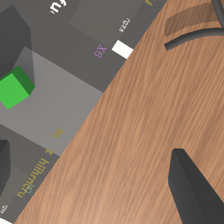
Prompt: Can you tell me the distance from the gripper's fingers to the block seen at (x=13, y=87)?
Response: 0.118 meters.

